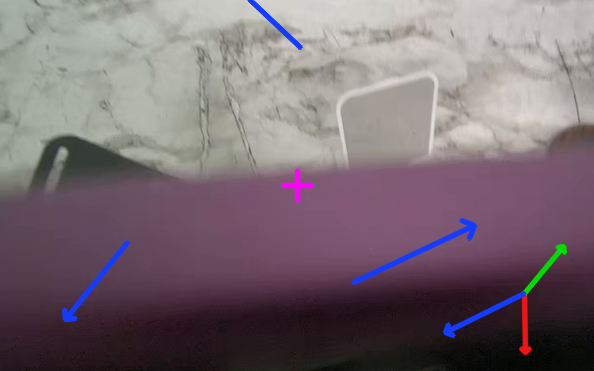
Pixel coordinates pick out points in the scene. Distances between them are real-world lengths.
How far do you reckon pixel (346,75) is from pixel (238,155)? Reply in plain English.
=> I get 5 in.
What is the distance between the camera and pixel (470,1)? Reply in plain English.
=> 13 in from the camera.
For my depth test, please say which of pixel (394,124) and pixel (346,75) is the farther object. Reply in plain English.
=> Pixel (346,75) is farther.
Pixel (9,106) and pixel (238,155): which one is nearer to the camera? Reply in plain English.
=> Looks like pixel (238,155).
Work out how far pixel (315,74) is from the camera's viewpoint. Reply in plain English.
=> Looks like 13 in.
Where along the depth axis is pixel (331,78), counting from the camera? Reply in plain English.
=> Depth: 13 in.
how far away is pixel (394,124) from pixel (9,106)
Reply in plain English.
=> I'd say 15 in.
